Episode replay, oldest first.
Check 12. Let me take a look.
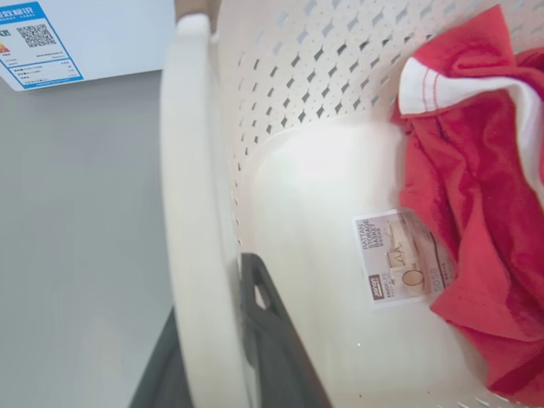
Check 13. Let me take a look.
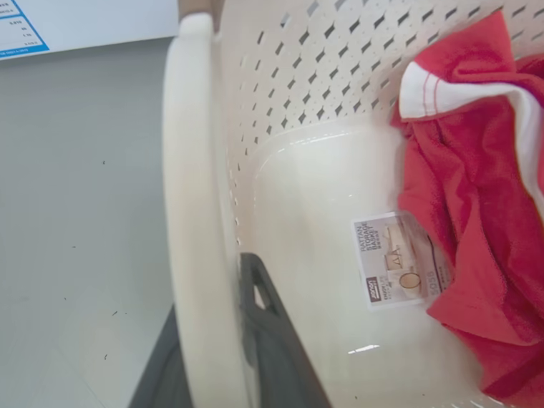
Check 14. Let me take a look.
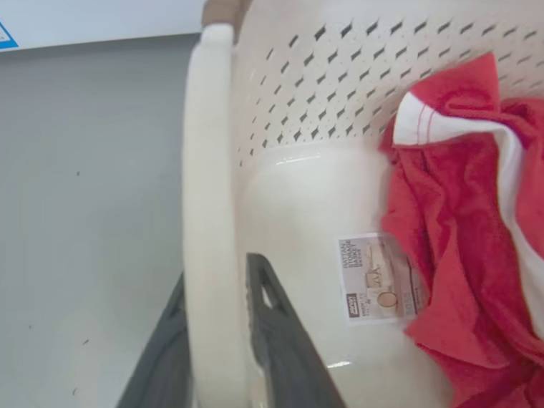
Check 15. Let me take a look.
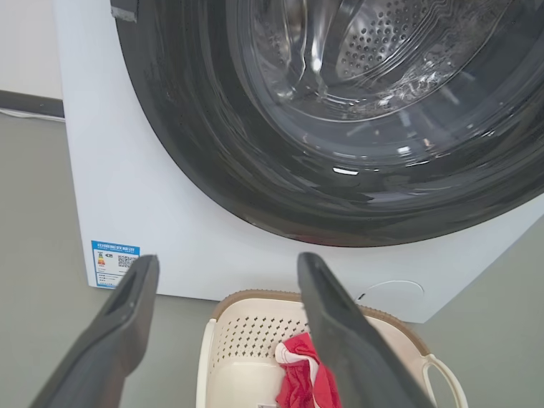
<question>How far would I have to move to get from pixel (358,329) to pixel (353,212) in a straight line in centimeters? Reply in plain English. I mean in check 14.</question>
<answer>The estimated distance from pixel (353,212) to pixel (358,329) is 8.0 centimetres.</answer>
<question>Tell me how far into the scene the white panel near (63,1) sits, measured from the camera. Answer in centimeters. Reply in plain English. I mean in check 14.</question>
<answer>In camera coordinates, the white panel near (63,1) has a depth of 21.5 centimetres.</answer>
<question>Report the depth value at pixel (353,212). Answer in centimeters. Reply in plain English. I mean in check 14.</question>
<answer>The z-distance from the camera to pixel (353,212) is 25.6 centimetres.</answer>
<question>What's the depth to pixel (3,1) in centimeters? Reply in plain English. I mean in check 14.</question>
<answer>Pixel (3,1) lies at roughly 20.5 centimetres from the camera.</answer>
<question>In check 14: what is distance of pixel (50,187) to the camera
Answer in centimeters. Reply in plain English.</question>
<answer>From the look of it, pixel (50,187) is 23.7 centimetres from the camera.</answer>
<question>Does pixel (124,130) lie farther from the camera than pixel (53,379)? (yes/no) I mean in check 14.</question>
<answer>Yes.</answer>
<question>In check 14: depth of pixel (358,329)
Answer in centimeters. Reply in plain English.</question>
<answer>The z-distance from the camera to pixel (358,329) is 23.5 centimetres.</answer>
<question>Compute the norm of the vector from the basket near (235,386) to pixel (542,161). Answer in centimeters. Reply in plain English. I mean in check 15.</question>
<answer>The basket near (235,386) and pixel (542,161) are 48.3 centimetres apart.</answer>
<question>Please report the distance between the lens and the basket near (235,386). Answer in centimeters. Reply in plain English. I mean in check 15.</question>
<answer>The depth of the basket near (235,386) is 51.4 centimetres.</answer>
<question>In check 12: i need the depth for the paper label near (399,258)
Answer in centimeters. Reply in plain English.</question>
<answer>The estimated depth of the paper label near (399,258) from the camera is 23.3 centimetres.</answer>
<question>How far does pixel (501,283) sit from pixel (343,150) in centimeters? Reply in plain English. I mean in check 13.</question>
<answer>The distance from pixel (343,150) to pixel (501,283) is 12.1 centimetres.</answer>
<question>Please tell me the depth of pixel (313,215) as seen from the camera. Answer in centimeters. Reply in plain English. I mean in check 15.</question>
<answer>The distance between the lens and pixel (313,215) is 44.0 centimetres.</answer>
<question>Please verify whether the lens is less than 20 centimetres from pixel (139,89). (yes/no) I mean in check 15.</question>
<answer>No.</answer>
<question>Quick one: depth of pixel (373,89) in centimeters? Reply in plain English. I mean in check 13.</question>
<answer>Relative to the camera, pixel (373,89) sits at a depth of 22.8 centimetres.</answer>
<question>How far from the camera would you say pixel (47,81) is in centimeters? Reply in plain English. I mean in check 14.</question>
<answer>Pixel (47,81) appears at a camera distance of 25.5 centimetres.</answer>
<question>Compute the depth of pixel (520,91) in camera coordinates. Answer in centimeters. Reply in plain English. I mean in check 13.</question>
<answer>The distance between the lens and pixel (520,91) is 18.8 centimetres.</answer>
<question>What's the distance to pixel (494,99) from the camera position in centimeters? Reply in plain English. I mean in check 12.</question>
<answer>Along the camera's viewing axis, pixel (494,99) is 20.0 centimetres out.</answer>
